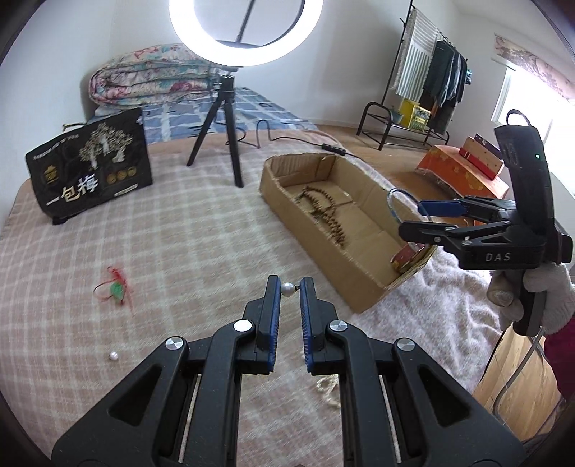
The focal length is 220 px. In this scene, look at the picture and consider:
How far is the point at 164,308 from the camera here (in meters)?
0.198

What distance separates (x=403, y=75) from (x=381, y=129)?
81.7 centimetres

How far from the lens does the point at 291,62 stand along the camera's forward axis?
140.2 centimetres

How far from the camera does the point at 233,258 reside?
26.6 cm

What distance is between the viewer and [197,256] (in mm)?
257

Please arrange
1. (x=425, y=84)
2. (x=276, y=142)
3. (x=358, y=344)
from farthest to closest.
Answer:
(x=425, y=84) → (x=276, y=142) → (x=358, y=344)

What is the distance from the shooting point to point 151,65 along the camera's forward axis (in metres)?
0.665

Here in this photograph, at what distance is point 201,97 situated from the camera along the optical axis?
0.932m

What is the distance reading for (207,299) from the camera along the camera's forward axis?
21.9cm

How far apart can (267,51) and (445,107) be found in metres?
2.489

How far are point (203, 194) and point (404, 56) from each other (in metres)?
2.029

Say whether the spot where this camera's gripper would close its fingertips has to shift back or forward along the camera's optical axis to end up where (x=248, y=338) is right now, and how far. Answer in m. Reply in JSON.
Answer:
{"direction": "back", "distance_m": 0.057}

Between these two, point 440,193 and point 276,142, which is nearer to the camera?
point 276,142

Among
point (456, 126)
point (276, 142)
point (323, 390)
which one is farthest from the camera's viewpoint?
point (456, 126)

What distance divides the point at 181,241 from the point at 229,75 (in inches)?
10.96

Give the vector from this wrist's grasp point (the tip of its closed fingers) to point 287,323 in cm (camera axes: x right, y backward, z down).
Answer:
(0.0, -8.7, 6.7)

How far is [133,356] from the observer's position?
0.149 metres

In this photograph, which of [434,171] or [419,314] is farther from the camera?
[434,171]

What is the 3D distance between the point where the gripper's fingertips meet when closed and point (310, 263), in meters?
0.155

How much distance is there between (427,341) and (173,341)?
11.35 inches

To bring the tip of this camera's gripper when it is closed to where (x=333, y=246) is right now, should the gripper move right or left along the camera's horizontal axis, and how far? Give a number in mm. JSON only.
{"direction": "right", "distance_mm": 48}

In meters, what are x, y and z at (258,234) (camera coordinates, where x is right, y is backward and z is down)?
(-0.042, -0.306, 0.010)

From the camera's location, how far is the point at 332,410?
0.500 ft

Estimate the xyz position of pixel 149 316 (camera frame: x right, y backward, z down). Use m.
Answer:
(-0.146, -0.186, 0.095)

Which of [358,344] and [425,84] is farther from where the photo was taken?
[425,84]

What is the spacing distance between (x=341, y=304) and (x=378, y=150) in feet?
5.949

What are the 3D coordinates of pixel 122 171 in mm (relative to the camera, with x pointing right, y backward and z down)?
(-277, -285, -92)
